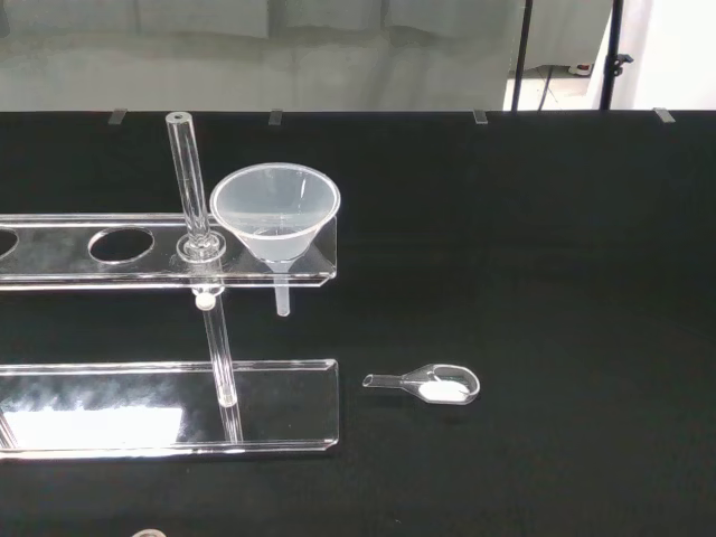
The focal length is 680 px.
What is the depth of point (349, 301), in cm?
72.1
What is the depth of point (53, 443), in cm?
57.9
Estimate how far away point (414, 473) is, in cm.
56.6
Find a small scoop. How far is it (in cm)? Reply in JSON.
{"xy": [431, 384], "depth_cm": 62.8}
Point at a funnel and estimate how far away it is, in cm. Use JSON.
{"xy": [276, 214], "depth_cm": 51.2}
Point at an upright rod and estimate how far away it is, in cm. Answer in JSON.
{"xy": [192, 185], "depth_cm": 46.1}
